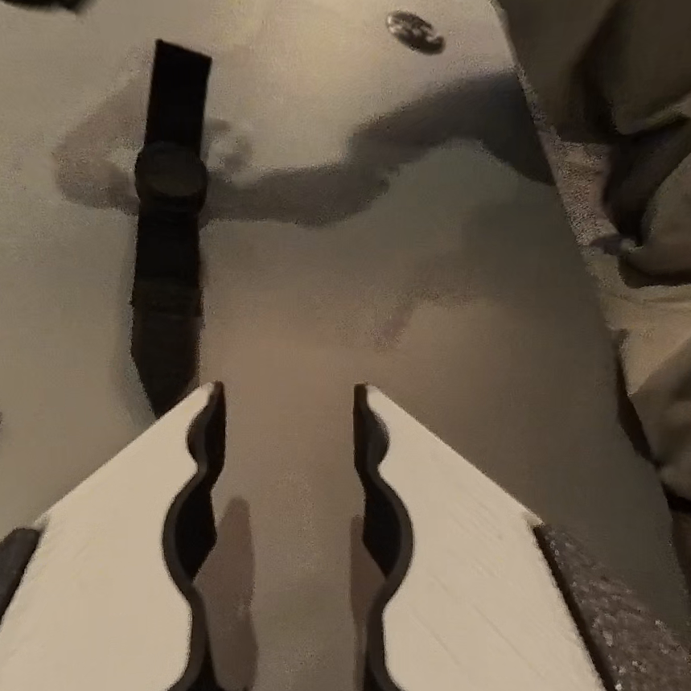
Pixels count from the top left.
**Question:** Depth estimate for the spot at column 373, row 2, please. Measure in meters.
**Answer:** 0.391 meters.

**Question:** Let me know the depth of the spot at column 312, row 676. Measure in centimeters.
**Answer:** 16.6 centimeters.

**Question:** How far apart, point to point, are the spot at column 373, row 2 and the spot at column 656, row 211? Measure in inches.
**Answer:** 7.5 inches.

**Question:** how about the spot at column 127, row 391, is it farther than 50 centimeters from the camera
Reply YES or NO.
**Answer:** NO.

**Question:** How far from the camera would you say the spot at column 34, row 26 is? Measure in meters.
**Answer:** 0.278 meters.

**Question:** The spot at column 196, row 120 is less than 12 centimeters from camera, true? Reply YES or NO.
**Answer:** NO.

